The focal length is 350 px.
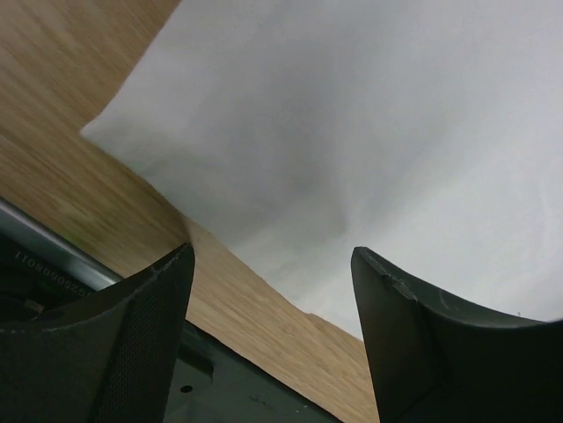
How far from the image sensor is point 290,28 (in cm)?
11.5

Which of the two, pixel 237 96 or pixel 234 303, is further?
pixel 234 303

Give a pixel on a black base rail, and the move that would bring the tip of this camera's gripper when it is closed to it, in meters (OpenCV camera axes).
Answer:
(220, 379), offset (-0.033, 0.078, 0.050)

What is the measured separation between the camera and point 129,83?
0.111m

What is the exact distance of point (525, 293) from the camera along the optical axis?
0.234 m

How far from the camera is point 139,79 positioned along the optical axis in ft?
0.366

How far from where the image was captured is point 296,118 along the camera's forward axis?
0.432 feet

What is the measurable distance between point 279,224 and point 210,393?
0.121 meters

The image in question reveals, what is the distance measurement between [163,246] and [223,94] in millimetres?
68

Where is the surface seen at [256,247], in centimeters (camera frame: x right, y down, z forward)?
(-1.2, 1.5, 15.8)

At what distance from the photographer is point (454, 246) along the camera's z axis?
191 millimetres

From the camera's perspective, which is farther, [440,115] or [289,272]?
[289,272]

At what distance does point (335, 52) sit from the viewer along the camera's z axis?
0.402 ft

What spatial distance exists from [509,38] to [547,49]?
2.1cm

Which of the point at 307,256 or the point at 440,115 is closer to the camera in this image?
the point at 440,115

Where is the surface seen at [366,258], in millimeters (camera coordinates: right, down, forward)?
(32, 17, 131)

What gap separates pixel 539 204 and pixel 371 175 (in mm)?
112

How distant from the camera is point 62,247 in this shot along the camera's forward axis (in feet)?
0.436
